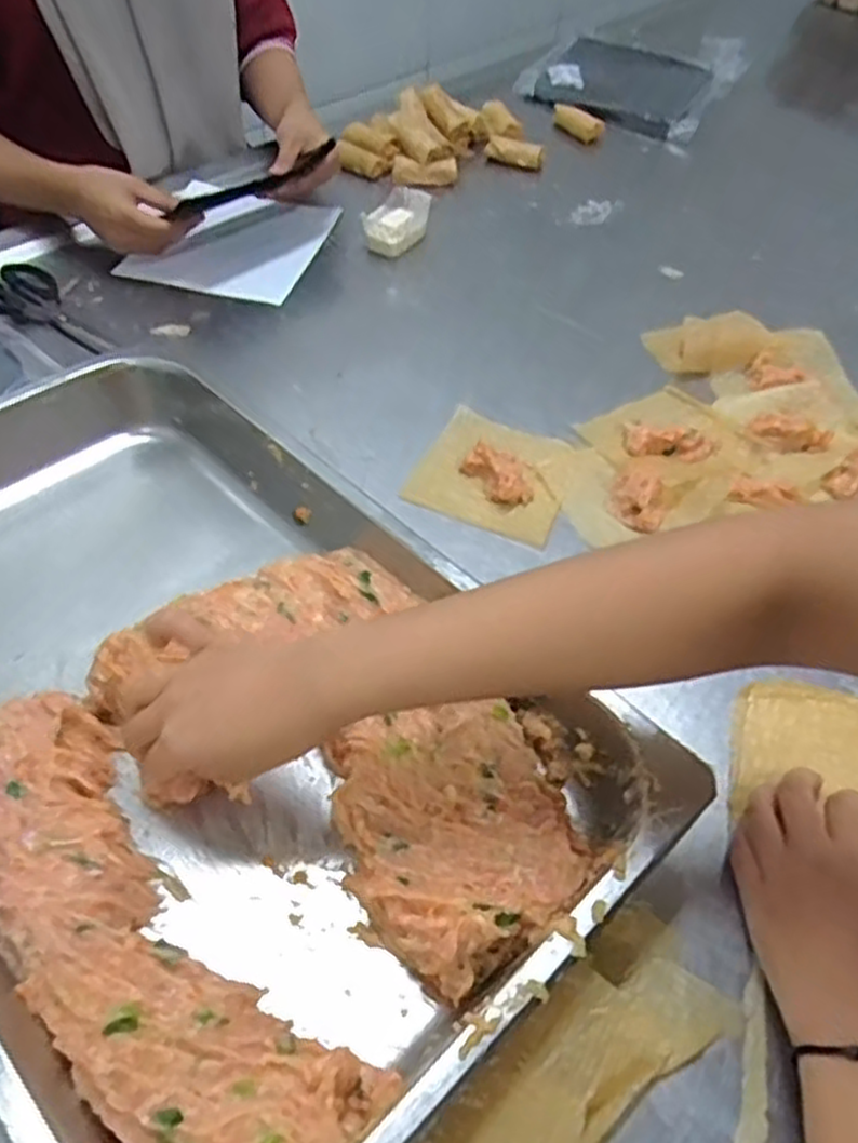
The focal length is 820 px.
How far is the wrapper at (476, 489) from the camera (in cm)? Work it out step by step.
Edges: (419, 461), (559, 512)
Actual size ≈ 11.8 cm
Size in the image = √((559 - 419)² + (512 - 461)²) = 149 px
Distance = focal length × actual size / size in the image = 820 × 11.8 / 149 = 64.9 cm
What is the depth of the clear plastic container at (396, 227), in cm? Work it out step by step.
Edges: (396, 187), (396, 257)
Actual size ≈ 7.5 cm
Size in the image = 257 - 187 = 70 px
Distance = focal length × actual size / size in the image = 820 × 7.5 / 70 = 87.9 cm
